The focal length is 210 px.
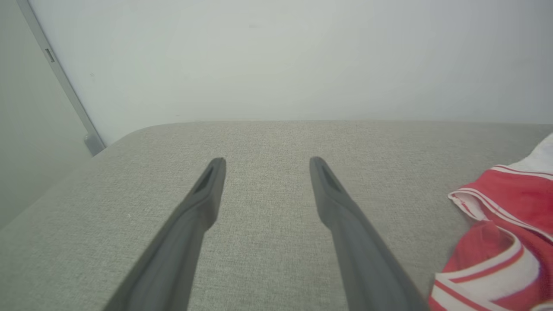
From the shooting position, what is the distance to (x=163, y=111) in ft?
2.192

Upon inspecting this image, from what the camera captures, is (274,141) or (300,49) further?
(300,49)

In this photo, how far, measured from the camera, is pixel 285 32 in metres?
0.504

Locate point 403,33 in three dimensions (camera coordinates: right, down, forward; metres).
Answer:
(0.293, -0.267, 0.474)

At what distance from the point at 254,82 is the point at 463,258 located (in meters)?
0.544

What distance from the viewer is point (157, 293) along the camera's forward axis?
51 mm

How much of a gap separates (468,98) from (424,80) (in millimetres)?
136

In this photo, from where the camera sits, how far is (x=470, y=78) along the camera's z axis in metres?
0.507

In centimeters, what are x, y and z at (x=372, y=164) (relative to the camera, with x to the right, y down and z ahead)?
(12.4, 2.1, 27.1)

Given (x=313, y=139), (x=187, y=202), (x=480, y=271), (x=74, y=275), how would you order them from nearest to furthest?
(x=187, y=202)
(x=480, y=271)
(x=74, y=275)
(x=313, y=139)

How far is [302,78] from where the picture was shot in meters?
0.558

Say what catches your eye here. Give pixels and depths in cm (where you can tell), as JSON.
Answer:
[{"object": "garment", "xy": [506, 233]}, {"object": "pale wall", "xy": [281, 56], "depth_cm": 53.4}]

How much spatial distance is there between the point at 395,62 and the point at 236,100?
16.88 inches

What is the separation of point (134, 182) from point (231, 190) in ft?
0.479

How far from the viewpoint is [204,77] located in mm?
589

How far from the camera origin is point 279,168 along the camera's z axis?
0.913ft

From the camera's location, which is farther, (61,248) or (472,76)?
(472,76)

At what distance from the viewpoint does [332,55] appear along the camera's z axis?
1.700ft
